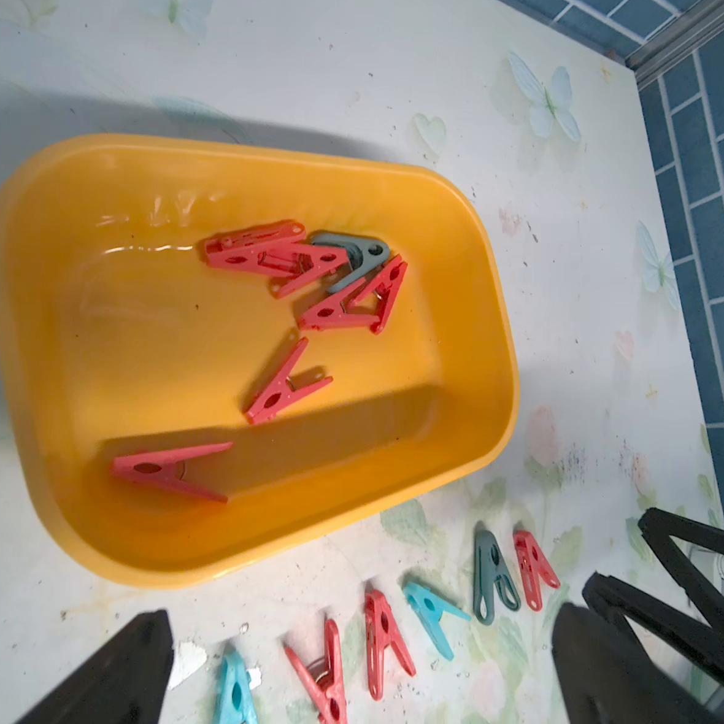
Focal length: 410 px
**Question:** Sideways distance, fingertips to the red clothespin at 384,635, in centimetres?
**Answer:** Right: 1.3 cm.

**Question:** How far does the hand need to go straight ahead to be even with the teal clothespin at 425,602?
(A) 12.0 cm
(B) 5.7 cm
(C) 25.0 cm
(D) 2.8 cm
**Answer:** A

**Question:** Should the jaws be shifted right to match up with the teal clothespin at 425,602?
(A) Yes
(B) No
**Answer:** A

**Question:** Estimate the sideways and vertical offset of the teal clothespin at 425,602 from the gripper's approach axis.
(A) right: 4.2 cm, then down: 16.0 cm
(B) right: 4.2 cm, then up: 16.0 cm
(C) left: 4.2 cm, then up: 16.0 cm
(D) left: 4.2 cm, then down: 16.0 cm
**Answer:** A

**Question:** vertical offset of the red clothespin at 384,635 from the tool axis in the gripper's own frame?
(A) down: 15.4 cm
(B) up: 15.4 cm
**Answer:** A

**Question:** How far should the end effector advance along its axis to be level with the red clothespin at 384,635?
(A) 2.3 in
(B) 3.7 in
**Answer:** B

